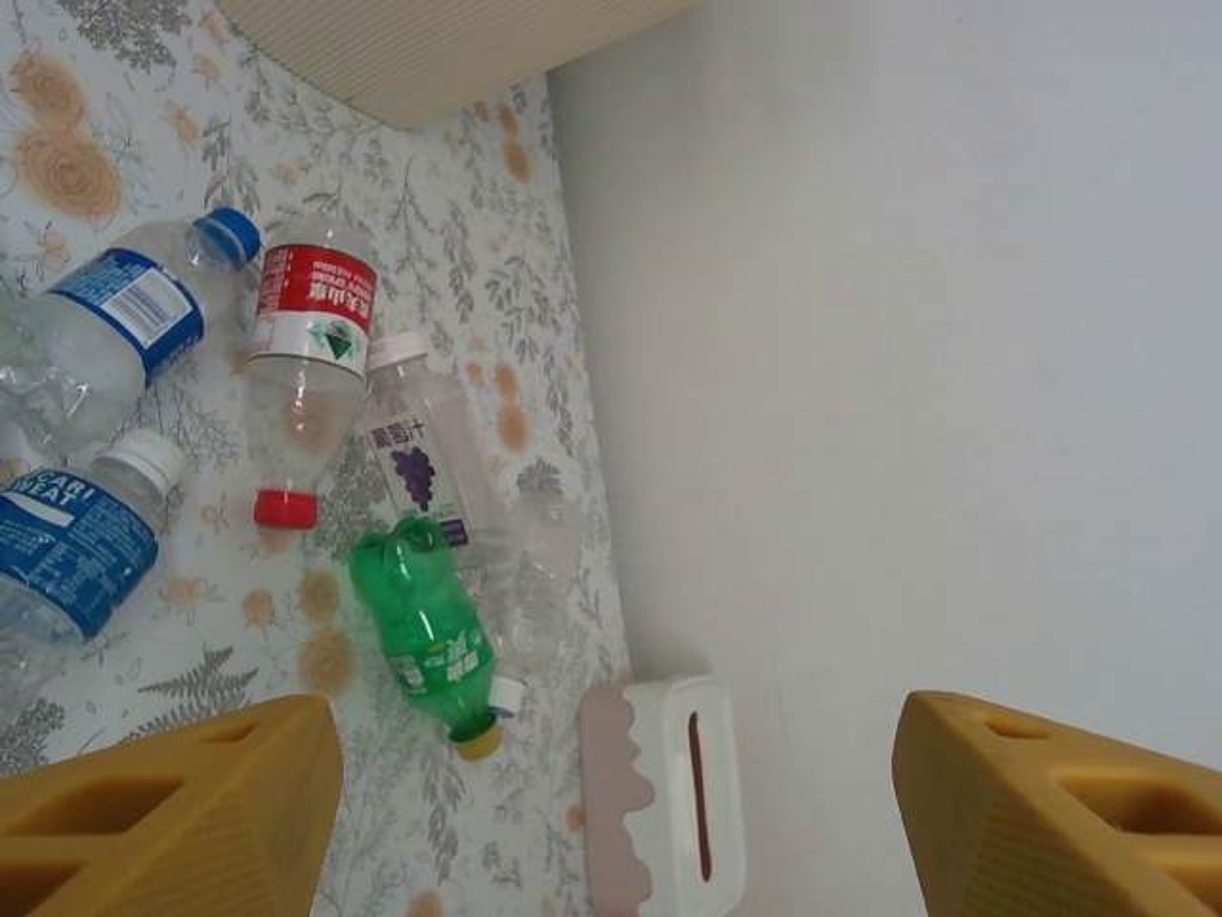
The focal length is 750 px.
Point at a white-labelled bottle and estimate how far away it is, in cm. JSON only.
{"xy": [319, 281], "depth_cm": 41.0}
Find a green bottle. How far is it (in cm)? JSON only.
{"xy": [434, 644], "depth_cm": 44.7}
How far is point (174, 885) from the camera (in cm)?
6.1
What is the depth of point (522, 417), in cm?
64.3
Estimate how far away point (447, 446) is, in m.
0.48
